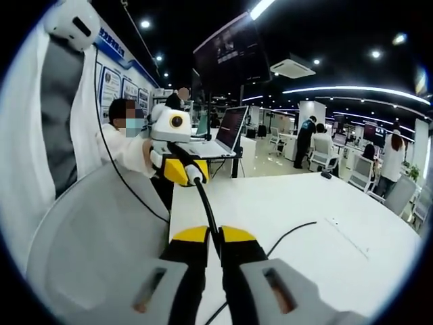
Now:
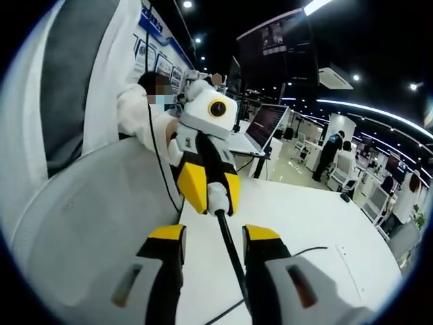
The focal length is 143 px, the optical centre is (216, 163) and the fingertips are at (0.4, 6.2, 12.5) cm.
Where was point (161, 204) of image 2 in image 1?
[149, 217]
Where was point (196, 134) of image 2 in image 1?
[166, 143]
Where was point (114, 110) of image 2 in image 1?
[95, 145]
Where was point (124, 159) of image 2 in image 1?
[112, 180]
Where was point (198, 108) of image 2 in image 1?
[162, 125]
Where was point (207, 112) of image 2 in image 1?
[169, 125]
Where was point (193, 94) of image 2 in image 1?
[155, 116]
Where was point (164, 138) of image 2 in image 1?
[142, 156]
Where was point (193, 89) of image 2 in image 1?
[155, 111]
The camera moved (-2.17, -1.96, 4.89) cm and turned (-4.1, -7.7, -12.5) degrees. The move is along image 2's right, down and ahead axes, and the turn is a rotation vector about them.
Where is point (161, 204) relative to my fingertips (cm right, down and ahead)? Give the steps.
Same point in image 1: (149, 217)
Lens distortion: too large to triangulate
Estimated depth ≈ 33.3 cm
Right of the camera ≈ -14.0 cm
Down from the camera ≈ 10.4 cm
From the fingertips = (right, down, depth) - fingertips = (-14.0, 10.4, 33.3) - (0.4, 6.2, 12.5) = (-14.4, 4.2, 20.8) cm
Is that point where the fingertips would close? no
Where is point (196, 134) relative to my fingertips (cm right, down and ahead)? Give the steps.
Same point in image 1: (166, 143)
Lens distortion: small
Corrected for the turn = (166, 143) rotated by (4.1, 7.7, 12.5) degrees = (192, 125)
Disparity in y = 125 - 134 = -9 px, too small to triangulate
Estimated depth ≈ 20.0 cm
Right of the camera = (x - centre x) × depth / focal length = (196 - 216) × 20.0 / 143 = -2.8 cm
Down from the camera = (y - centre y) × depth / focal length = (134 - 163) × 20.0 / 143 = -4.1 cm
From the fingertips = (right, down, depth) - fingertips = (-2.8, -4.1, 20.0) - (0.4, 6.2, 12.5) = (-3.2, -10.3, 7.5) cm
Is that point where the fingertips would close? no
